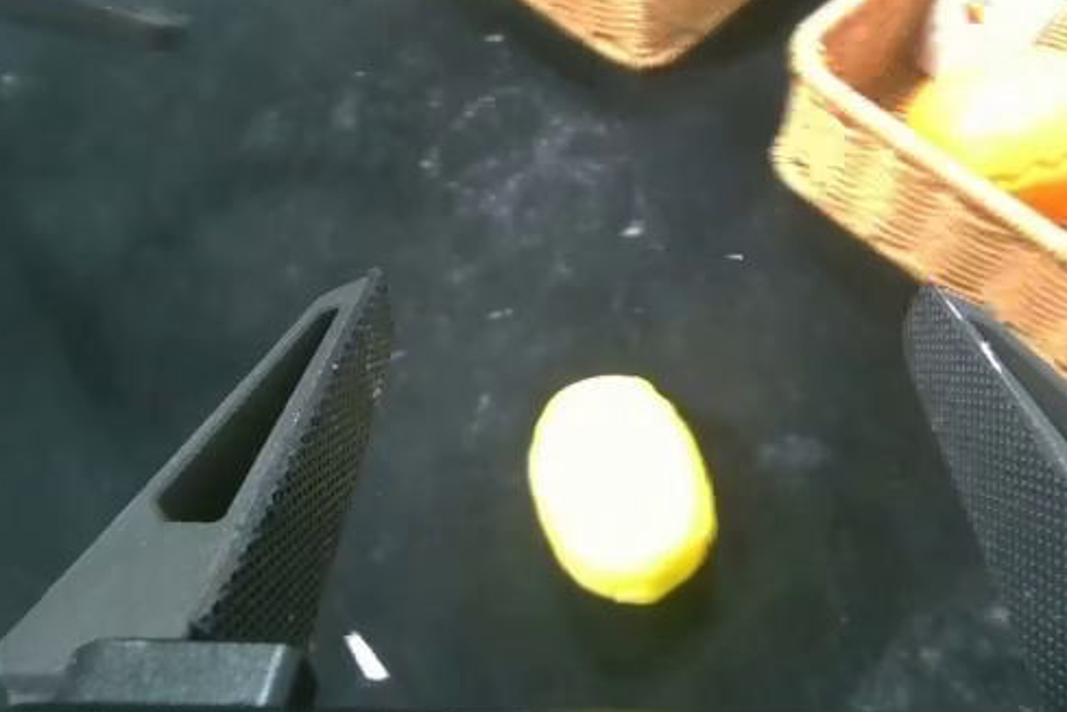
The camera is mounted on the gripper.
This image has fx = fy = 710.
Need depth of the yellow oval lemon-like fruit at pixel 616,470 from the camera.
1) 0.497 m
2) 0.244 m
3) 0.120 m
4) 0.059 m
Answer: 2) 0.244 m
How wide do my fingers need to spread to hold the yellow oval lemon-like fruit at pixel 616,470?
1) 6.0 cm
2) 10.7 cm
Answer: 1) 6.0 cm
